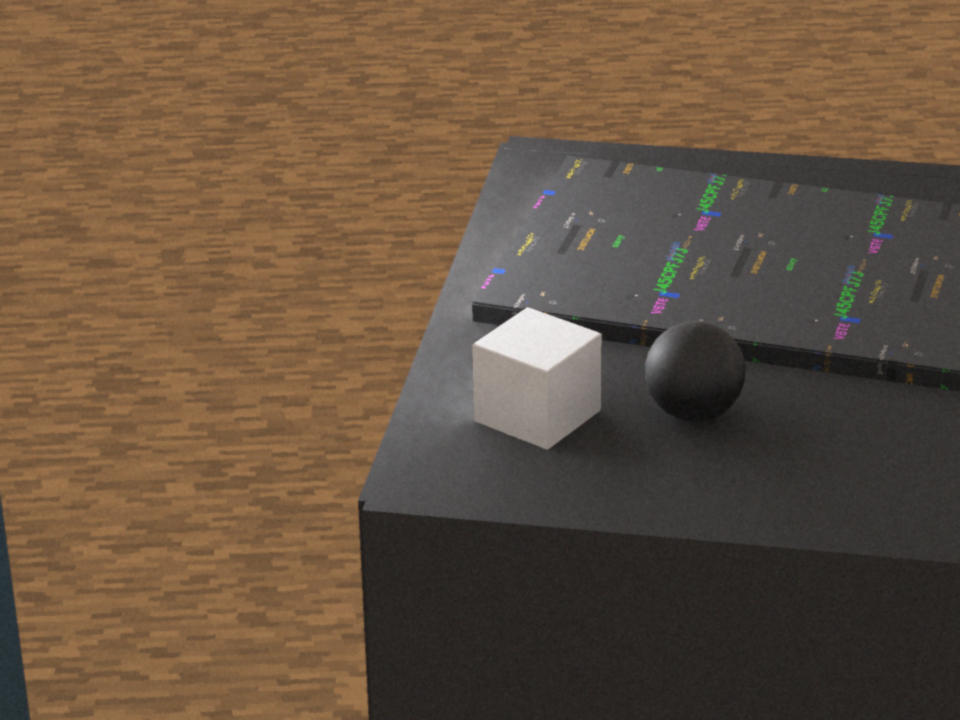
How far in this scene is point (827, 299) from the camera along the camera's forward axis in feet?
3.900

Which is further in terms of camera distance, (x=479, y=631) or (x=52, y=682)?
(x=52, y=682)

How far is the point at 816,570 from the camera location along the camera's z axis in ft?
3.409

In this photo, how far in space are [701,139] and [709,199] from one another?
3131 mm

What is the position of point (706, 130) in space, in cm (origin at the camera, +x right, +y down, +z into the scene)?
(38.3, -38.8, 441.2)

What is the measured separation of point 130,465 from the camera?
3.544 m

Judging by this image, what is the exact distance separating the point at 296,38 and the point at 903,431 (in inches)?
147.64

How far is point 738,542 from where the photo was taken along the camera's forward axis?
3.412 feet

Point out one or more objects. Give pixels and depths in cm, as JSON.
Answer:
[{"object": "cube", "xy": [537, 377], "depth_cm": 108.7}]

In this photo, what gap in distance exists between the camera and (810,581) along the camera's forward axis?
1042mm

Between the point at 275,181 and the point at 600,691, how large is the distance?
3236 millimetres

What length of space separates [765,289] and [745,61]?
11.506 feet

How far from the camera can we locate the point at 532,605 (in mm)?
1073

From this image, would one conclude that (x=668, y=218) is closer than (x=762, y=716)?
No

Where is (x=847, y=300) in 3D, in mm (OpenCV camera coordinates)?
(167, -27, 1188)

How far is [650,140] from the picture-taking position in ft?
14.378

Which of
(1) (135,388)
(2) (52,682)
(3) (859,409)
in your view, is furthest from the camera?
(1) (135,388)

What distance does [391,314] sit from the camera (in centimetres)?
388.9
